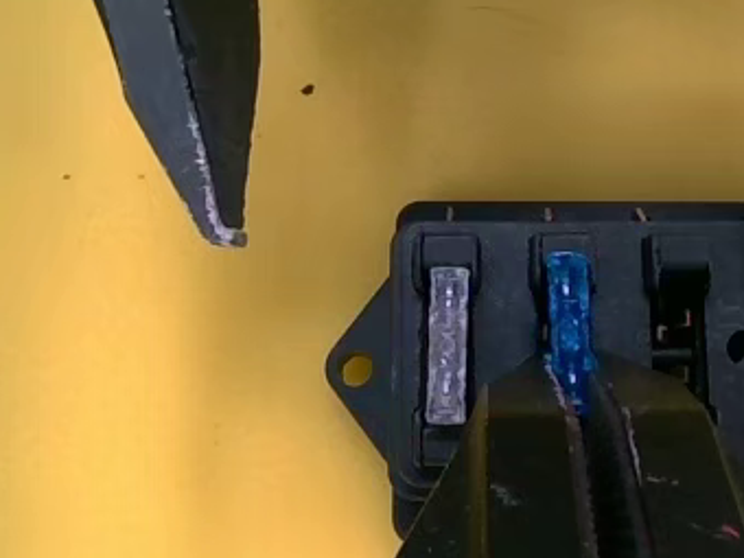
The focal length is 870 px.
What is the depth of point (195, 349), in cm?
13.0
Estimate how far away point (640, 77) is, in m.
0.142
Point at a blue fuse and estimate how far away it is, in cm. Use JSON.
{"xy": [565, 268], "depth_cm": 10.7}
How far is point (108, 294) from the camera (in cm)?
13.1
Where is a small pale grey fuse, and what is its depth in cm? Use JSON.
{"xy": [447, 311], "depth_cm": 10.6}
